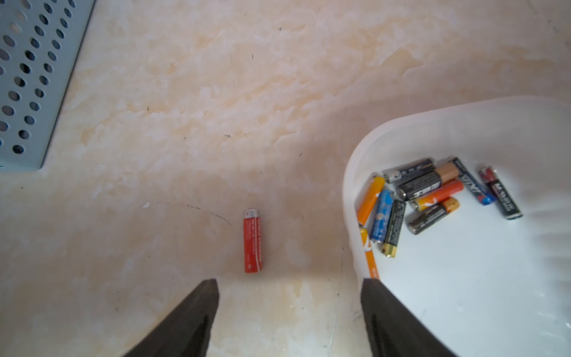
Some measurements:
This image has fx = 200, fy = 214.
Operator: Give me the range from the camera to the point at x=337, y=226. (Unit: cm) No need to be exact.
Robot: 17
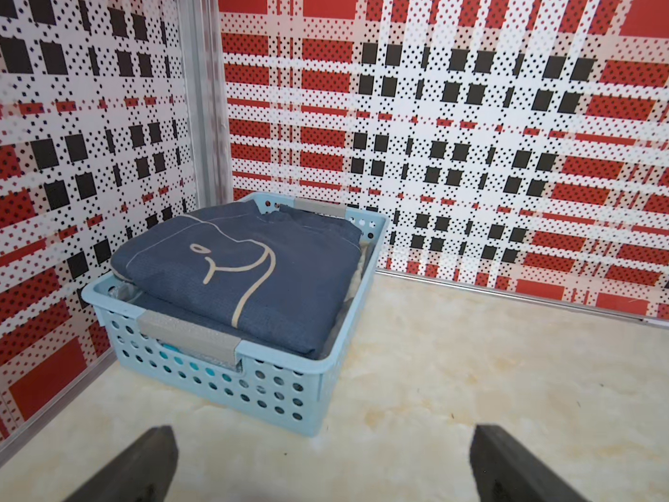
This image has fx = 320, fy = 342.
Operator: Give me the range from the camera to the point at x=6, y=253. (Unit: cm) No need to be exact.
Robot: 25
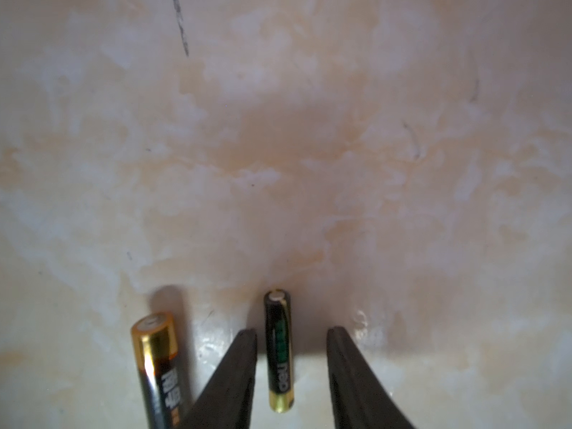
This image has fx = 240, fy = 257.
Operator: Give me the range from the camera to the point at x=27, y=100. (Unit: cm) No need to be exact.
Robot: 9
